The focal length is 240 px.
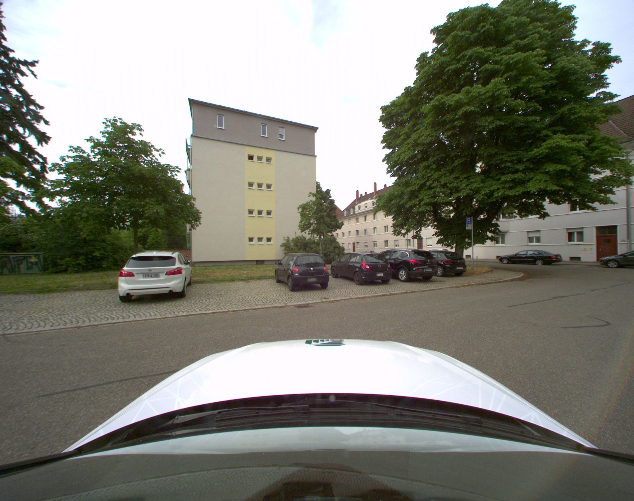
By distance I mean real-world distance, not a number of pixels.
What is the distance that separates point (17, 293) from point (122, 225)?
160 inches

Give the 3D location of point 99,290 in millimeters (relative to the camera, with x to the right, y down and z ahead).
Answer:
(-8997, 1674, 9626)

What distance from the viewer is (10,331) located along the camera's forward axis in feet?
16.4

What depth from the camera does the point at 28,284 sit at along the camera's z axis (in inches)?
417

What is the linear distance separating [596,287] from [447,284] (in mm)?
5212

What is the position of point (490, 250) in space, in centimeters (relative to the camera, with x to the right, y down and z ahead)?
(2155, 24, 3032)

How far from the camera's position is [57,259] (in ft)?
49.8

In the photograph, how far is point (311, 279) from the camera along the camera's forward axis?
30.6ft

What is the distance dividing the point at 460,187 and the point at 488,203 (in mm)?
3025

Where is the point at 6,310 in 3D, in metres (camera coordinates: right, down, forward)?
(-8.75, 1.68, 6.58)

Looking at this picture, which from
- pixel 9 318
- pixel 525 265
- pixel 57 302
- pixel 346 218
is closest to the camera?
pixel 9 318

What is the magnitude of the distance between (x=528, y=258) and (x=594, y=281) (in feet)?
48.7

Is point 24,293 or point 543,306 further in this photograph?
point 24,293

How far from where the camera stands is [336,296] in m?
8.52

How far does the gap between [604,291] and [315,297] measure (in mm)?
10049

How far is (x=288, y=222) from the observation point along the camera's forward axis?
2545cm

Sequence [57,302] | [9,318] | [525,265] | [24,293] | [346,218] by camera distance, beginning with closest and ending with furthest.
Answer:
[9,318] < [57,302] < [24,293] < [525,265] < [346,218]

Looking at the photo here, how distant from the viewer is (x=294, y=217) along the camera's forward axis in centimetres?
2574

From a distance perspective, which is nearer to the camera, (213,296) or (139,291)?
(139,291)

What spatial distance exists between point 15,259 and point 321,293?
68.0 feet

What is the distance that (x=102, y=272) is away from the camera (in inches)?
654

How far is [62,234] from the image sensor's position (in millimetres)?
15129

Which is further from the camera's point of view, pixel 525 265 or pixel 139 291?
pixel 525 265
